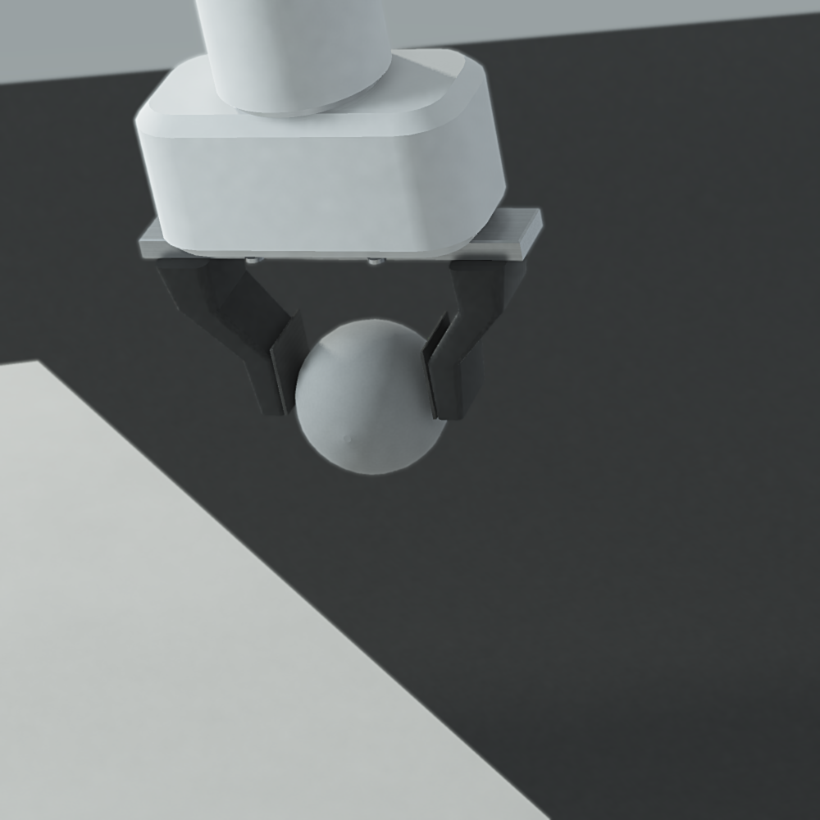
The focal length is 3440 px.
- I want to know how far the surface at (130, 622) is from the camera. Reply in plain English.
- About 1249 millimetres.
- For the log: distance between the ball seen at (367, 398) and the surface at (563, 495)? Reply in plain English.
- Straight line: 3092 millimetres.
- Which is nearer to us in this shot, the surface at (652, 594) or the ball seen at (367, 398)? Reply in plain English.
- The ball seen at (367, 398), I think.
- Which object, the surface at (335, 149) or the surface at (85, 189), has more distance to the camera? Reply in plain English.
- The surface at (85, 189), I'd say.
